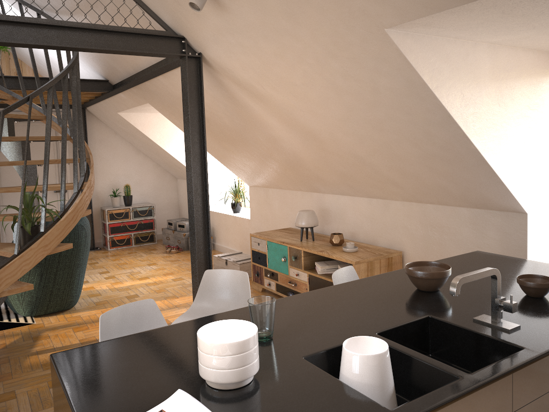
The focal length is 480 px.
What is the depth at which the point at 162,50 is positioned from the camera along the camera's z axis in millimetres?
3710

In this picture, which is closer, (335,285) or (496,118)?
(335,285)

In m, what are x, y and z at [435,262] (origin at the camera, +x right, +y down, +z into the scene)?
(0.78, 0.37, 2.29)

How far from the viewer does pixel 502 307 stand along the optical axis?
1.72 meters

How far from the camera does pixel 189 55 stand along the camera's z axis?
377 cm

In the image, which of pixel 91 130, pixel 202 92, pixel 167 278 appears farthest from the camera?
pixel 91 130

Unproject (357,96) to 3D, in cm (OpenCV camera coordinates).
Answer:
(55, -59, 316)

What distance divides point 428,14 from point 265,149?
9.52 feet

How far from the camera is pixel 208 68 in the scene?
401 cm

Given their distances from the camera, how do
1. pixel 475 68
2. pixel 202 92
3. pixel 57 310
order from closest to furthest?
pixel 475 68 → pixel 202 92 → pixel 57 310

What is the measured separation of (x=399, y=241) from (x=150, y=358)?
10.2 feet

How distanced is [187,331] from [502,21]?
2.12m

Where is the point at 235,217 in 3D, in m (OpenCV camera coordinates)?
(-0.57, 0.46, 6.97)

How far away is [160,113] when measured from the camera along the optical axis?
7.32 meters

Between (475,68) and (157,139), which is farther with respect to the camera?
(157,139)

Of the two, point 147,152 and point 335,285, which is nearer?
point 335,285

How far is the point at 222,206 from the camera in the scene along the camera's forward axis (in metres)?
7.97

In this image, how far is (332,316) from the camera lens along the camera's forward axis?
1.91 m

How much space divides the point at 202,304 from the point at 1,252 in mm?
1864

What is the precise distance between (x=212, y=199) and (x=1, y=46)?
3.77m

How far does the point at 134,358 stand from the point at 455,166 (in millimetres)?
2483

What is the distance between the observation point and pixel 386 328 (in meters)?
1.77

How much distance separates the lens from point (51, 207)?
7703 mm
